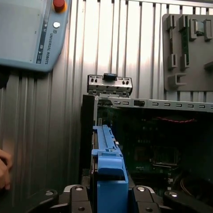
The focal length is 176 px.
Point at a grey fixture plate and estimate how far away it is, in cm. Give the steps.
Pixel: (197, 44)
Edges: (198, 14), (198, 91)
Size in pixels = 91 - 14 = 77 px
Physical size ≈ 21.7 cm
Distance = focal length × physical size / size in pixels = 176 × 21.7 / 77 = 49.6 cm
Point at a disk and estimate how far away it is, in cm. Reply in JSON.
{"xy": [108, 177], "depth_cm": 11.8}
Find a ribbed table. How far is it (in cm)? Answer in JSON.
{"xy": [80, 53], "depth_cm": 47.9}
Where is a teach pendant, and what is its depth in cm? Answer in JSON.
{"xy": [17, 33], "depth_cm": 44.0}
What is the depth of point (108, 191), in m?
0.11
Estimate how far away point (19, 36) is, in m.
0.44
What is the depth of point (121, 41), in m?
0.49
